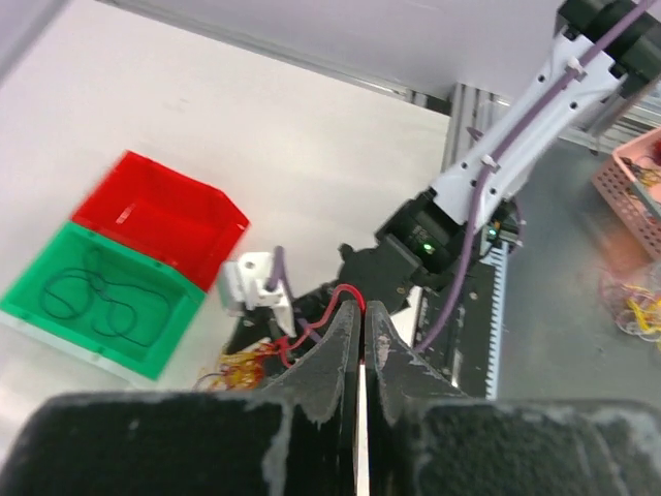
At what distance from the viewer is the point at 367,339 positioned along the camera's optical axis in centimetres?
10.5

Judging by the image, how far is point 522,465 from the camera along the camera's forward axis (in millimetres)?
29

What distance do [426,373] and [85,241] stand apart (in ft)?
1.904

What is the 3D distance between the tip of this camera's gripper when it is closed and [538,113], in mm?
289

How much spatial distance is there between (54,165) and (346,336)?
0.714m

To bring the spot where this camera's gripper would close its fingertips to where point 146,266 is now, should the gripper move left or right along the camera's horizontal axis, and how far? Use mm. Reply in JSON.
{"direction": "left", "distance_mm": 232}

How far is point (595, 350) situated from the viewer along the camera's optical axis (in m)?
0.671

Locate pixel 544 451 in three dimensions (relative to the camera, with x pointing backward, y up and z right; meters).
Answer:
(-0.029, -0.014, 0.015)

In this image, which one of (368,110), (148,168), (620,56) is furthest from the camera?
(368,110)

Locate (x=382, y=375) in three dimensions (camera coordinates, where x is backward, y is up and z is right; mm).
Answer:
(-82, -24, 10)

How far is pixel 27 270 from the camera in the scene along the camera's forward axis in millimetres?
532

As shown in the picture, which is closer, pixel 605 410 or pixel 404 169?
pixel 605 410

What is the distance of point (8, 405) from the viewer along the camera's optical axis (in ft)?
1.786

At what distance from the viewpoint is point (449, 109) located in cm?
86.9

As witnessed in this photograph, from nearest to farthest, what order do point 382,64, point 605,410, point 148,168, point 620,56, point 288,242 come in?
point 605,410
point 620,56
point 148,168
point 288,242
point 382,64

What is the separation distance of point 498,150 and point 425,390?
1.107 feet

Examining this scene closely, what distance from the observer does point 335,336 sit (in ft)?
0.349

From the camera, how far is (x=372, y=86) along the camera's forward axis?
2.868 ft

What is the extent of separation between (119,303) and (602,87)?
592mm

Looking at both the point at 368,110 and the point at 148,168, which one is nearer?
the point at 148,168

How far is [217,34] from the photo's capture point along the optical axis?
2.824 ft

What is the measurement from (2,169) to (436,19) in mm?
714

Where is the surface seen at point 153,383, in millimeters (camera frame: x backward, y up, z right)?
(-550, -163, -210)

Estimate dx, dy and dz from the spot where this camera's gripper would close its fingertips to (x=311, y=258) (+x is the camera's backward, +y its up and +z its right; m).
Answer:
(-0.524, 0.003, -0.038)

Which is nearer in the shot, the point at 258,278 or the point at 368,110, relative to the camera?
the point at 258,278

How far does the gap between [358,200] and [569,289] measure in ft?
1.251

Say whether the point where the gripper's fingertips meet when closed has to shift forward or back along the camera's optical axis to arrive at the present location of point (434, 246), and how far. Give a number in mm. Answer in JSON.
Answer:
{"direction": "forward", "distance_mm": 244}
